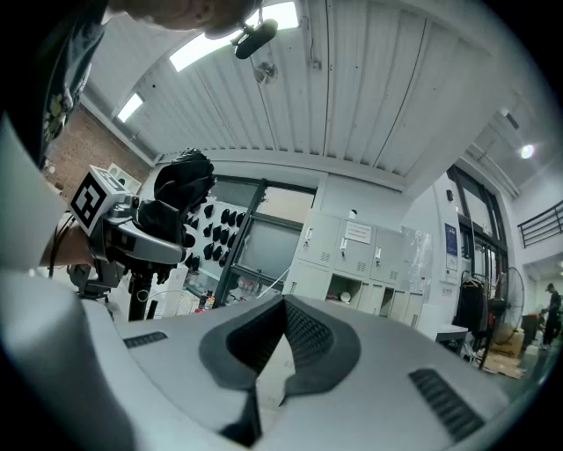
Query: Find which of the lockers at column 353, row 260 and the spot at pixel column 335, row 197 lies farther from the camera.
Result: spot at pixel column 335, row 197
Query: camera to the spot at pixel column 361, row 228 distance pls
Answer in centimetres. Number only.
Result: 100.8
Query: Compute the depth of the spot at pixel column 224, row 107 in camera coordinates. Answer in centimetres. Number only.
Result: 133.8
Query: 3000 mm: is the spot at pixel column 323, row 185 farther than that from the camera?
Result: Nope
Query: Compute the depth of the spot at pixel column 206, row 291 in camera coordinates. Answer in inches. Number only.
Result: 65.3
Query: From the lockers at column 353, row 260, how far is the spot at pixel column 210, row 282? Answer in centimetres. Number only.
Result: 203.5
